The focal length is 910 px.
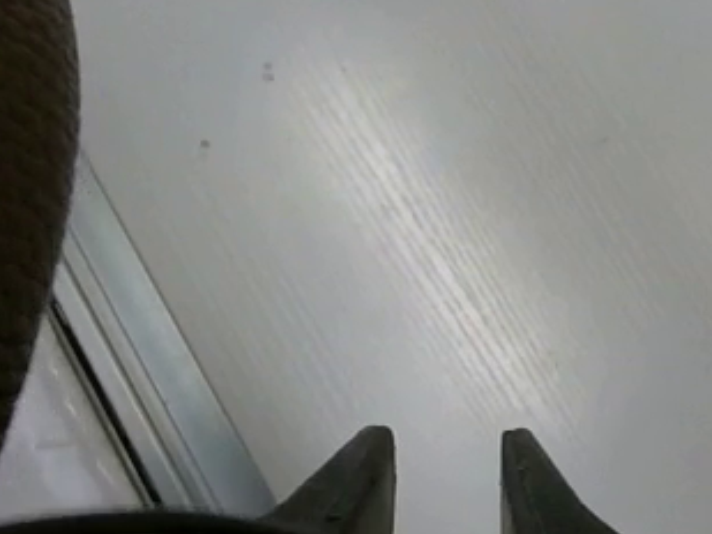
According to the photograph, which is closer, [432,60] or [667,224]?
[667,224]

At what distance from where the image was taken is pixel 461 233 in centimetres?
36.3

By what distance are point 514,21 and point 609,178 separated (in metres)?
0.079

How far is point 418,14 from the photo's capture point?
39.1 centimetres

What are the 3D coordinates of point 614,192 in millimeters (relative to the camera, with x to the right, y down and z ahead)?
(104, -30, 357)

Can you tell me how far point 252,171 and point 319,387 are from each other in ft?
0.310

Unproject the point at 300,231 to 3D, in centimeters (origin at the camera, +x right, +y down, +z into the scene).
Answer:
(-2.1, -1.4, 37.4)

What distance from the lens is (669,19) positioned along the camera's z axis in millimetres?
373

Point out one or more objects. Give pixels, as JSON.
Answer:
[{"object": "thin dark cable", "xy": [185, 528]}]

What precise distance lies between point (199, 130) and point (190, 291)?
0.226 feet

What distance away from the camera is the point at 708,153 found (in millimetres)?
355

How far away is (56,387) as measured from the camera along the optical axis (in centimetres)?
36.7

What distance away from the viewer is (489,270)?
35.7 cm

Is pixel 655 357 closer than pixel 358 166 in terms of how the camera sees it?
Yes

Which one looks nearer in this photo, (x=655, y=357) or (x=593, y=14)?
(x=655, y=357)

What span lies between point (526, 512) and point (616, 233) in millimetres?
265

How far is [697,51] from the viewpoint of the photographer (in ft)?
1.205

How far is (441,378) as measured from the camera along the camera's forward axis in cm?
34.9
